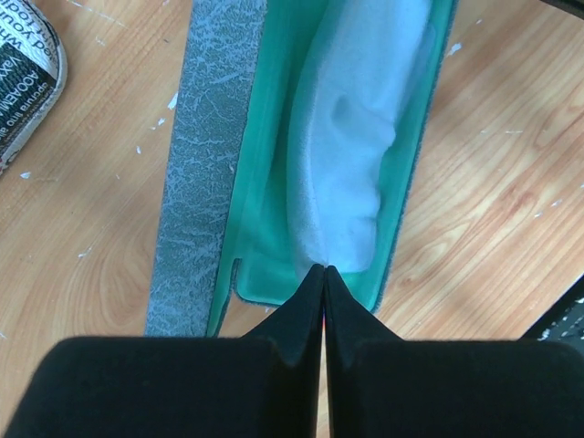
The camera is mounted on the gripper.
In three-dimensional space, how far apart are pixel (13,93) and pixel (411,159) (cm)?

14.8 cm

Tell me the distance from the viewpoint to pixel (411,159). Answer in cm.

16.5 cm

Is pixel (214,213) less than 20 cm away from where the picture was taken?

yes

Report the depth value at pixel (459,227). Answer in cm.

19.1 cm

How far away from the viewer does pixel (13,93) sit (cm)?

14.1 cm

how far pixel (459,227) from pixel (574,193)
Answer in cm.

6.4 cm

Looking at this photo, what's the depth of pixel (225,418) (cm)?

3.0 cm

